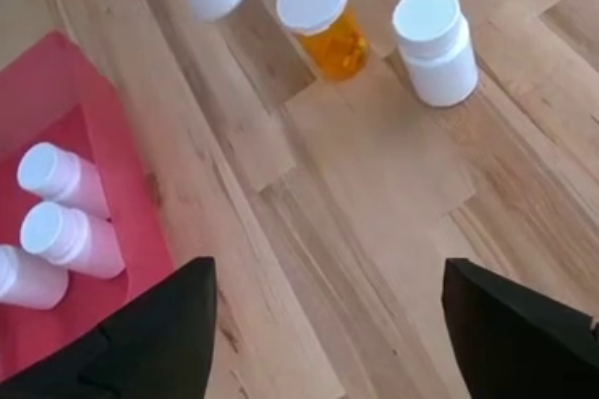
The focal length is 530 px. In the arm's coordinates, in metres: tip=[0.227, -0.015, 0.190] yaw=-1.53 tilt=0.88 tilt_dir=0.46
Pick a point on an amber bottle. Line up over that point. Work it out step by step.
Amber bottle: pixel (322, 20)
Spot straight below the gripper: (481, 363)
Gap right in the picture ≈ -0.053 m
Gap up in the picture ≈ 0.191 m
Picture right, in the arm's axes = (cos(yaw), sin(yaw)) = (cos(-1.53), sin(-1.53)) = (0.041, -0.999)
Picture up, in the arm's axes = (-sin(yaw), cos(yaw)) = (0.999, 0.041)
Move = gap right × picture right + gap up × picture up = -0.053 × (0.041, -0.999) + 0.191 × (0.999, 0.041) = (0.189, 0.061) m
Target = tip + move = (0.227, -0.015) + (0.189, 0.061) = (0.416, 0.046) m
Length of the move = √(0.189² + 0.061²) = 0.199 m
Lined up already (within 0.02 m)? 0.199 ≥ 0.02, so no
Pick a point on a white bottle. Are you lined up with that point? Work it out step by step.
White bottle: pixel (434, 44)
Spot straight below the gripper: (481, 363)
Gap right in the picture ≈ 0.008 m (as if seen from straight overhead; perspective puts the point's pixel left of the landing spot)
Gap up in the picture ≈ 0.154 m
Picture right, in the arm's axes = (cos(yaw), sin(yaw)) = (cos(-1.53), sin(-1.53)) = (0.041, -0.999)
Picture up, in the arm's axes = (-sin(yaw), cos(yaw)) = (0.999, 0.041)
Move = gap right × picture right + gap up × picture up = 0.008 × (0.041, -0.999) + 0.154 × (0.999, 0.041) = (0.154, -0.002) m
Target = tip + move = (0.227, -0.015) + (0.154, -0.002) = (0.381, -0.017) m
Length of the move = √(0.154² + (-0.002)²) = 0.154 m
Lined up (within 0.02 m)? 0.154 ≥ 0.02, so no
